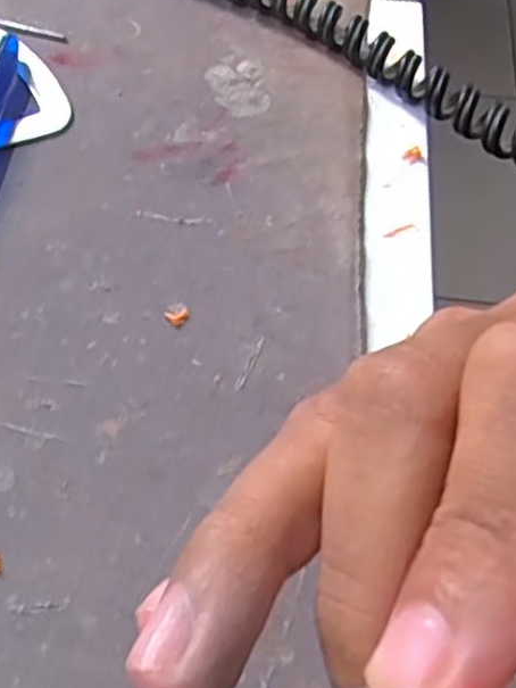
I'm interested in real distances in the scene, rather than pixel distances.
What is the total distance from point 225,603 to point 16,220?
6.27 inches

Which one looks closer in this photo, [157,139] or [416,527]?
[416,527]

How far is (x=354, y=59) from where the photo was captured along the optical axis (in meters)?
0.270

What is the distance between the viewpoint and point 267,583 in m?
0.113

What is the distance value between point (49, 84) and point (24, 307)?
3.43 inches

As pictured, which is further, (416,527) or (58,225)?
(58,225)

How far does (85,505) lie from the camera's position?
7.78 inches

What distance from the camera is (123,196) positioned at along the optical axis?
241 millimetres

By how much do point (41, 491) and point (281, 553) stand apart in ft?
0.331

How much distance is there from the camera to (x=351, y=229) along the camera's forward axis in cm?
23.8

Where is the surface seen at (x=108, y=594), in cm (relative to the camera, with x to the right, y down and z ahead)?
(-3.5, 5.7, 19.0)

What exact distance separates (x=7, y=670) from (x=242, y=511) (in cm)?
9.6

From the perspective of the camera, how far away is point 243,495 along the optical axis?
0.392 feet

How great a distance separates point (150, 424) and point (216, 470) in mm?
20

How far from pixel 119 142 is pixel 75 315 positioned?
0.065 metres

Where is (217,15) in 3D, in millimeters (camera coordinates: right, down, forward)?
(-14, -119, 279)

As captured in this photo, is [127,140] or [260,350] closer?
[260,350]

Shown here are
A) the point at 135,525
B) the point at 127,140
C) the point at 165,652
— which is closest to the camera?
the point at 165,652

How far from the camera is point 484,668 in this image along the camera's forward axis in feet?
0.319

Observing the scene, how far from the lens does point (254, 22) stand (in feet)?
0.913

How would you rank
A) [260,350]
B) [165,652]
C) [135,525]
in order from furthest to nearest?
[260,350]
[135,525]
[165,652]

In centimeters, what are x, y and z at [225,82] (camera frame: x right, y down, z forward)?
(-1.1, -8.9, 26.5)

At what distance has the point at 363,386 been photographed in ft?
0.386
